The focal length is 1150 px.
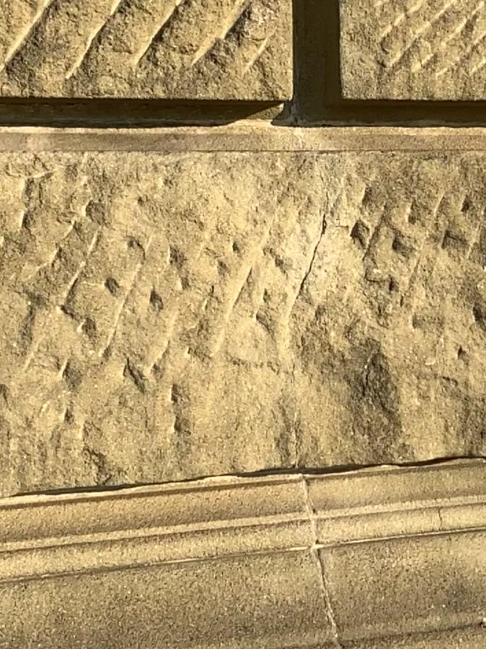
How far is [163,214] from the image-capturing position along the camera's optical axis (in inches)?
59.9

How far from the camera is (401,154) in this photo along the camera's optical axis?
1.58 meters

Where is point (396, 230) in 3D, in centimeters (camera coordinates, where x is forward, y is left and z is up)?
(159, -21, 13)

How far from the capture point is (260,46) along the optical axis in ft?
4.97

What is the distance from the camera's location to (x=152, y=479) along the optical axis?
1.58 metres

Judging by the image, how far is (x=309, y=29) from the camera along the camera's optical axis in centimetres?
152

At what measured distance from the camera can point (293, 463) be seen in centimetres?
163

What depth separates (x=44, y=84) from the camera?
4.81 ft

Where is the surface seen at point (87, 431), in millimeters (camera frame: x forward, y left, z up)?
(1534, 201, -137)

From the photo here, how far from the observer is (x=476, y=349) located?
163cm

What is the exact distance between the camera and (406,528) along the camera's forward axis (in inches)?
66.1
